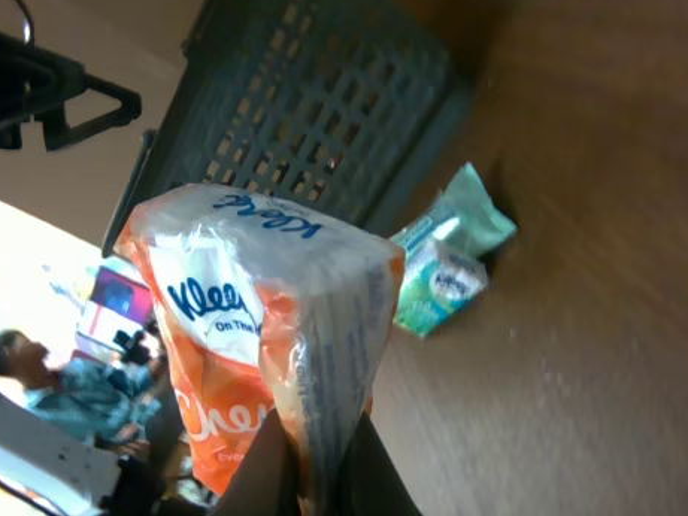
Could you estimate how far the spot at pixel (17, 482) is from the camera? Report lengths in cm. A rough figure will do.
48
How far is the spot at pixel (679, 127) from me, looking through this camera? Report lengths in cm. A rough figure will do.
27
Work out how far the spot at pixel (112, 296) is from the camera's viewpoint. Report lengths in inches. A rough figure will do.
95
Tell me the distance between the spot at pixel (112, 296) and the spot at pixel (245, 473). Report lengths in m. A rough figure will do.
2.64
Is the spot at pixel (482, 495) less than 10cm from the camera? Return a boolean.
False
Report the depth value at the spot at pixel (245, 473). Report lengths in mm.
67
